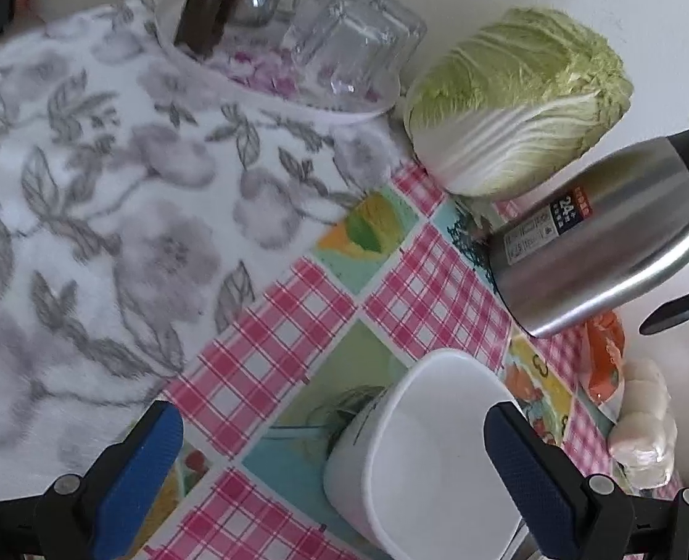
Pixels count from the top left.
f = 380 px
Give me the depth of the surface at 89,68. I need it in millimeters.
Somewhere near 214 millimeters.
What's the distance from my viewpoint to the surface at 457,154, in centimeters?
It's roughly 29.4 centimeters from the lens.
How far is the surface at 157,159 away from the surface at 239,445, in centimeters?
Looks like 18.0 centimeters.
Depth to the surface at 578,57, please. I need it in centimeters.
I'd estimate 19.8 centimeters.
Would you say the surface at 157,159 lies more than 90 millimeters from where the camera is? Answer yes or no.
yes
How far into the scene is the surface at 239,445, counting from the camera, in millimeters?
About 170 millimeters.
